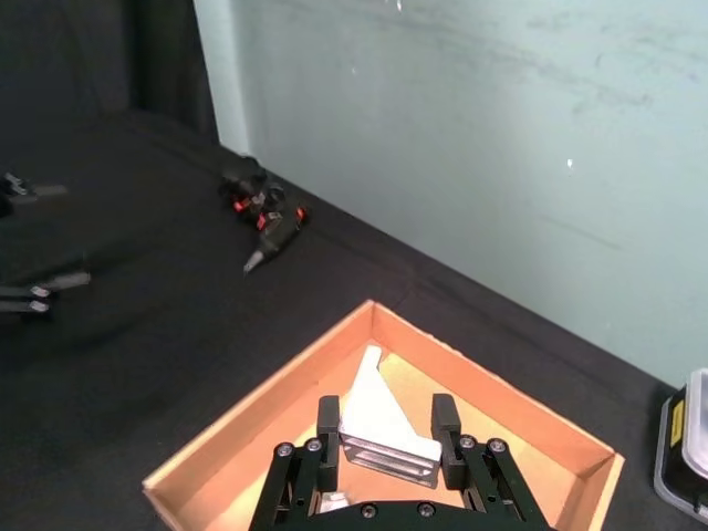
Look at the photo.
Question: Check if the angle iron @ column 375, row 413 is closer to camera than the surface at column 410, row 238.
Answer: Yes

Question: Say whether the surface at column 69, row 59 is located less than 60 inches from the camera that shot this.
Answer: Yes

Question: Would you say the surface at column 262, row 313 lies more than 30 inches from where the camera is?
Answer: No

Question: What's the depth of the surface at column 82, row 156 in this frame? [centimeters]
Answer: 58.4 centimeters

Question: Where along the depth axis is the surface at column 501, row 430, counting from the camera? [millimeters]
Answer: 316 millimeters

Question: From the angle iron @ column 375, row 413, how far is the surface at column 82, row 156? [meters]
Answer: 0.605 meters

